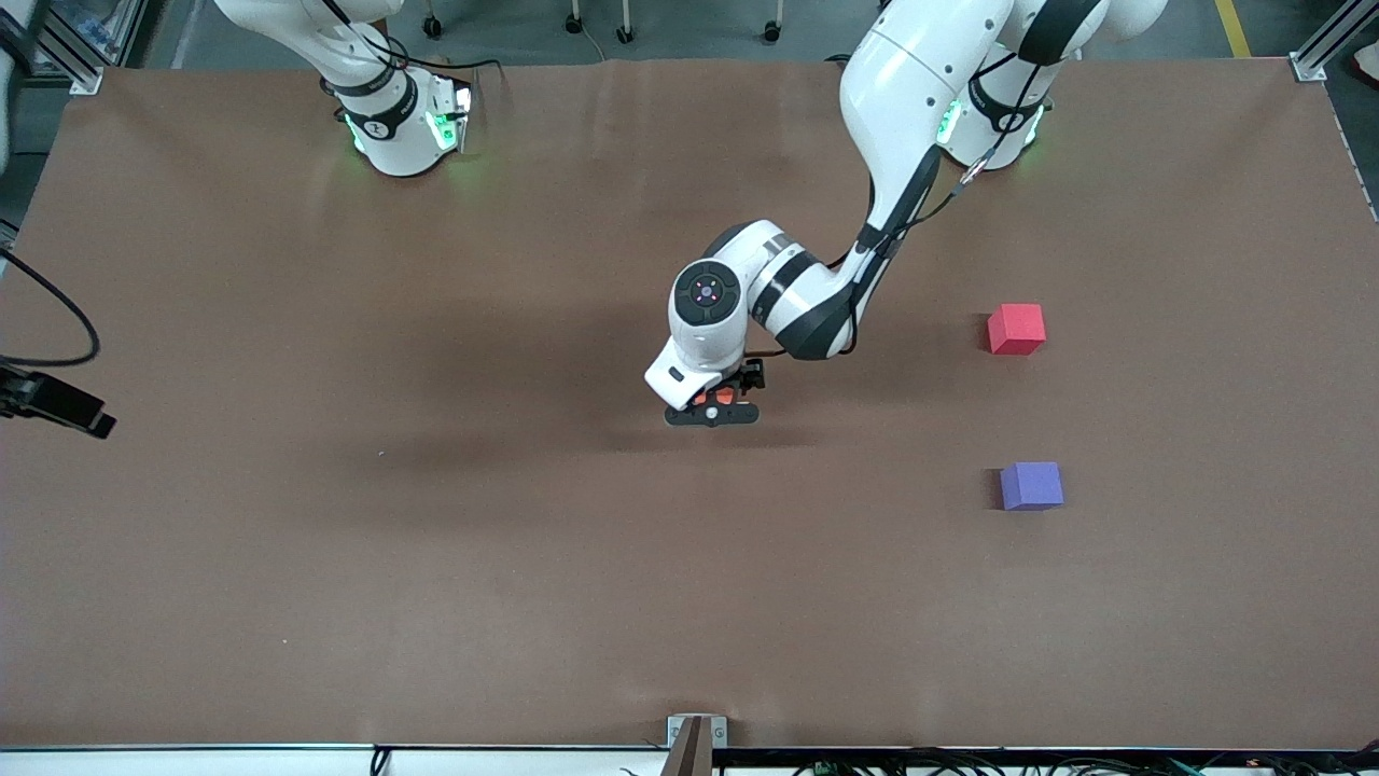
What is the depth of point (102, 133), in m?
1.34
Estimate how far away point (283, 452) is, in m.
1.11
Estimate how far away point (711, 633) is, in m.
1.01
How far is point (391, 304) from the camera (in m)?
1.21
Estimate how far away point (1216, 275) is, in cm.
120.1
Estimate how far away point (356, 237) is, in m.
1.25
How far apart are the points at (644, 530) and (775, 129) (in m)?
0.76
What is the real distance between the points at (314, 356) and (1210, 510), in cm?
141.9
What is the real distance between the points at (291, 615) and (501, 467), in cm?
35.9
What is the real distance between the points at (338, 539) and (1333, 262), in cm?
167.8
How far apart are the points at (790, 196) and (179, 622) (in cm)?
116.4
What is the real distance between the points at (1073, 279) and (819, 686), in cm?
78.6
